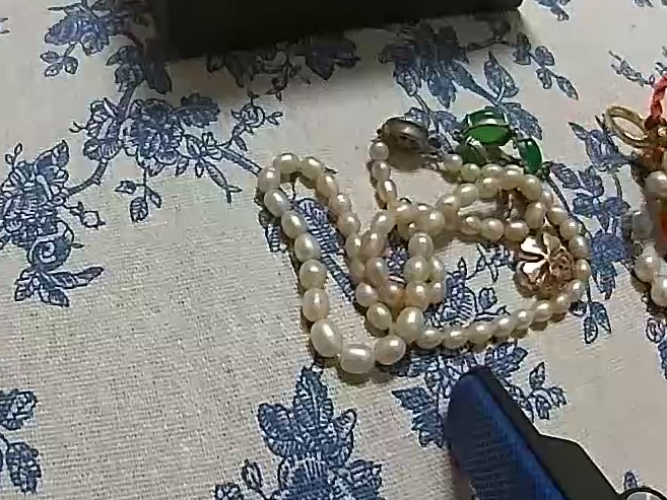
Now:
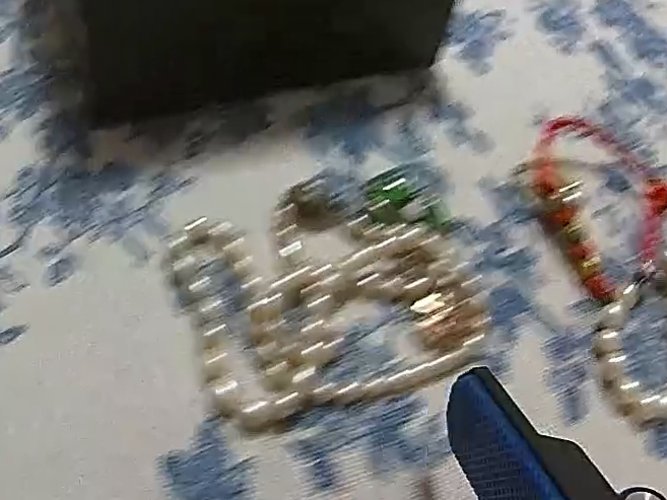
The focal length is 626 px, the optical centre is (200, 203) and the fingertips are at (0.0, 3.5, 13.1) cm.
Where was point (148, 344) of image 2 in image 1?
[239, 285]
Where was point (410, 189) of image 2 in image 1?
[503, 129]
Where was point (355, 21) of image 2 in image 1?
out of view
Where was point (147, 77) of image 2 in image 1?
[227, 6]
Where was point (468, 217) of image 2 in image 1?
[561, 161]
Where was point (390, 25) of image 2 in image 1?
out of view
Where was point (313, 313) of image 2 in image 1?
[414, 254]
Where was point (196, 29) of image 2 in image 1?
out of view
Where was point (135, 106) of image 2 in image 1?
[213, 38]
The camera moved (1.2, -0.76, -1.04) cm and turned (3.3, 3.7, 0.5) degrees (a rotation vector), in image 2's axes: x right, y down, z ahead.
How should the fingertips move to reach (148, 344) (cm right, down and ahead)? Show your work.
In image 1: (239, 285)
Lens distortion: small
Corrected for the turn = (239, 285) rotated by (-3.3, -3.7, -0.5) degrees = (200, 322)
Shift in x = 200 − 148 = 52 px
Pixels from centre = 200 − 200 = 0 px
Depth = (focal length × move right − pixels from centre × move ahead) ÷ shift = (626 × 1.2 − 0 × (-1.04)) ÷ 52 = (751.2 − 0) ÷ 52 = 751.2 ÷ 52 = 14.4 cm
Right of the camera = (x − centre x) × depth ÷ focal length = (148 − 200) × 14.4 ÷ 626 = -1.2 cm
Down from the camera = (y − centre y) × depth ÷ focal length = (344 − 203) × 14.4 ÷ 626 = 3.2 cm
Offset = (right, down, depth) − fingertips = (-1.2, 3.2, 14.4) − (0.0, 3.5, 13.1) = (-1.2, -0.3, 1.3) cm
Between the fingers? maybe
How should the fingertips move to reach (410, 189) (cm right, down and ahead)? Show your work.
In image 1: (503, 129)
Lens distortion: too large to triangulate
Depth ≈ 16.3 cm
Right of the camera ≈ 5.7 cm
Down from the camera ≈ -0.4 cm
Offset = (right, down, depth) − fingertips = (5.7, -0.4, 16.3) − (0.0, 3.5, 13.1) = (5.7, -3.9, 3.2) cm
Between the fingers? no
